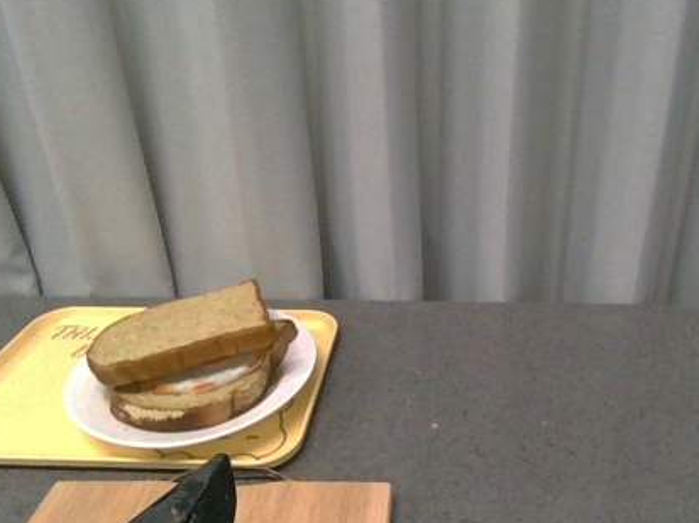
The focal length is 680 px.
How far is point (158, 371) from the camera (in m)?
0.510
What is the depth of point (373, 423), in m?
0.557
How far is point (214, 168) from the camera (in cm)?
66.4
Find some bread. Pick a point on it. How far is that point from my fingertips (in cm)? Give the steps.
Where the fingertips would meet: at (495, 473), depth ≈ 10.0 cm
Bread: at (192, 330), depth ≈ 52.4 cm
Forward = object depth − fingertip depth = 52.4 − 10.0 = 42.4 cm
Right of the fingertips ≈ -20.3 cm
Down from the fingertips ≈ -1.5 cm
Total distance = √(forward² + right² + down²) = √(42.4² + (-20.3)² + (-1.5)²) = 47.0 cm
